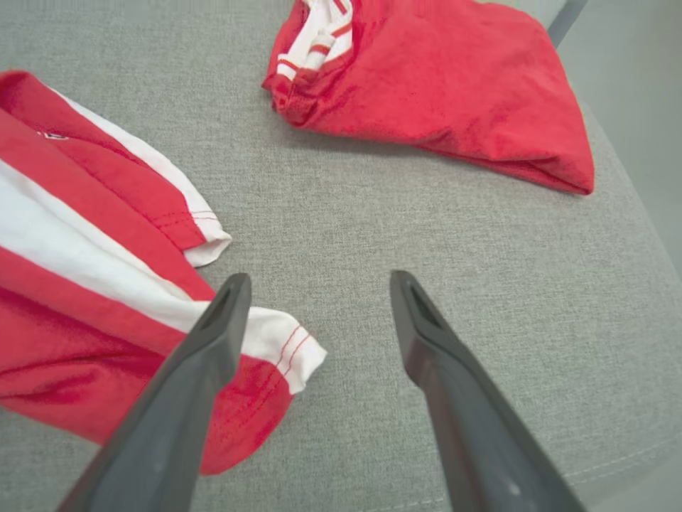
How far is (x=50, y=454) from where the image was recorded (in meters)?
0.125

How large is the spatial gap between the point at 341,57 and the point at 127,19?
0.156 meters

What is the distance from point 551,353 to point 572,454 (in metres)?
0.047

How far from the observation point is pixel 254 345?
0.138 metres

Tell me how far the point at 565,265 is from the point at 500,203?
5.0cm

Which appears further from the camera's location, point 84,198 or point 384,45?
point 384,45

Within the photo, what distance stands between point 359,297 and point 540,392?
10.0cm

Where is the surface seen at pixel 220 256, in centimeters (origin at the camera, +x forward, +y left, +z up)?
(16.6, 5.8, 0.0)

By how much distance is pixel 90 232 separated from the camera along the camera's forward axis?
0.406 feet

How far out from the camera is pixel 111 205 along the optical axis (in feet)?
0.444

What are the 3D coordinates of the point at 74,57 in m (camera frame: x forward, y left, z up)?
(0.192, 0.159, 0.119)

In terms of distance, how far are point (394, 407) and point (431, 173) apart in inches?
5.22

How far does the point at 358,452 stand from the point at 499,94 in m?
0.212

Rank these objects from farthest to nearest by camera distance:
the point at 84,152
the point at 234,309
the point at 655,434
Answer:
the point at 655,434, the point at 84,152, the point at 234,309

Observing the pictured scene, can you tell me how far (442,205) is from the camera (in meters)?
0.207

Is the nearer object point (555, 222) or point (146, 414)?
point (146, 414)

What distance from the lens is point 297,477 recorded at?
14.6 cm

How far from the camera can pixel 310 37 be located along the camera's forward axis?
208 mm

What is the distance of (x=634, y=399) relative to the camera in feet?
0.643

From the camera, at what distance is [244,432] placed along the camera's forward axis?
0.450 feet

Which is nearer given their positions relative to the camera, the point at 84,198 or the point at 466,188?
the point at 84,198

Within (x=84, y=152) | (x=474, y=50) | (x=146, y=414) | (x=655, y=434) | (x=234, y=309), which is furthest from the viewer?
(x=474, y=50)

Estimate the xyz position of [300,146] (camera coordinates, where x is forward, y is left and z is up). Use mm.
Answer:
(200, 23, 63)
